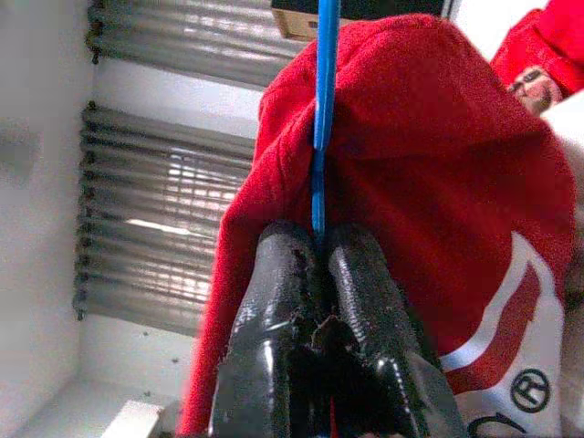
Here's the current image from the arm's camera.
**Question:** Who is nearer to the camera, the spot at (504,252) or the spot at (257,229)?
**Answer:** The spot at (257,229).

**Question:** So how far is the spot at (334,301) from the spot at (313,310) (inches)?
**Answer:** 0.4 inches.

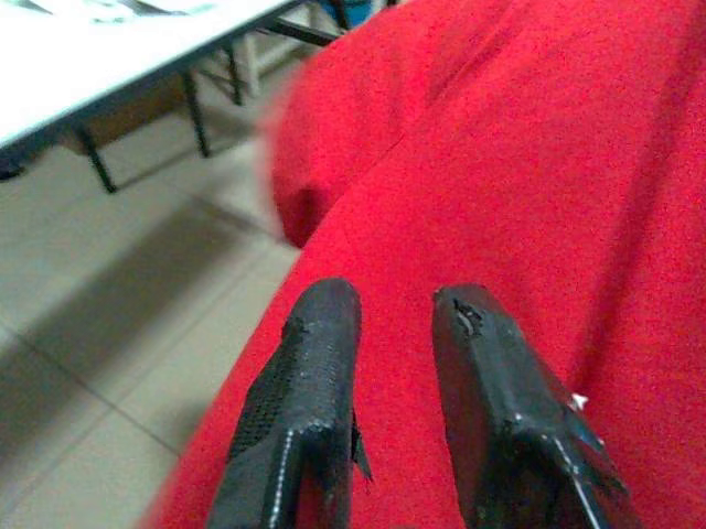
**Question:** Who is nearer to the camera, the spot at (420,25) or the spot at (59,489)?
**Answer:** The spot at (420,25).

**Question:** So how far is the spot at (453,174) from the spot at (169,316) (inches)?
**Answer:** 37.2 inches.

